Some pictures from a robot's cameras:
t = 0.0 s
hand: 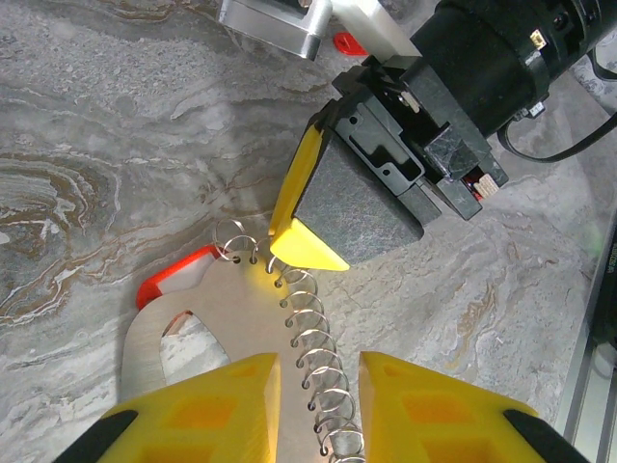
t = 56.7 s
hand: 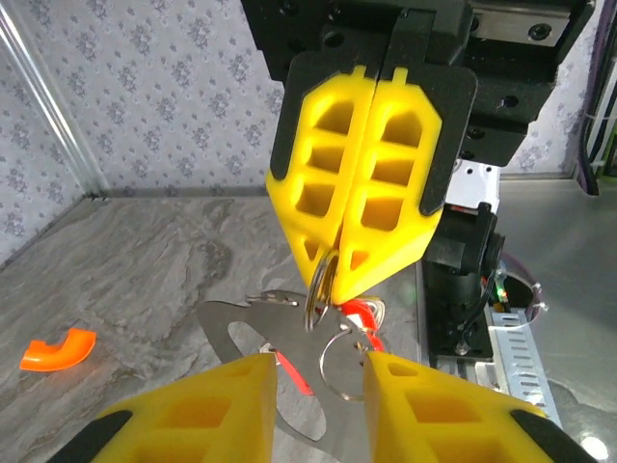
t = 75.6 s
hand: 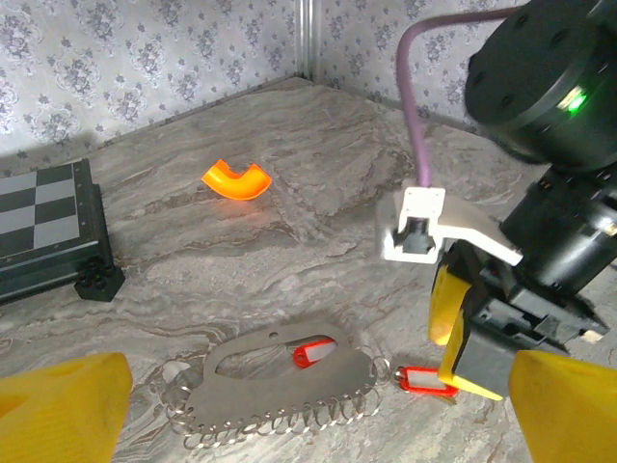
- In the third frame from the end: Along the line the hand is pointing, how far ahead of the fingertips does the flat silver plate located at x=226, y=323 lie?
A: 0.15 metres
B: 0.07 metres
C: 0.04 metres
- B
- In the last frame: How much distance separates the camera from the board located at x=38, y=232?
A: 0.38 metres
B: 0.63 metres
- A
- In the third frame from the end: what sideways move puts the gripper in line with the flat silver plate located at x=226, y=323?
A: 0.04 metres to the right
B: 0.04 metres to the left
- B
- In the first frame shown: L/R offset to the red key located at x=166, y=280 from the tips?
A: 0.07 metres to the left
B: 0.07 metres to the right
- A
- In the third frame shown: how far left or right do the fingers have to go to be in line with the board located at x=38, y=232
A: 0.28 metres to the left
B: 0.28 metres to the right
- A
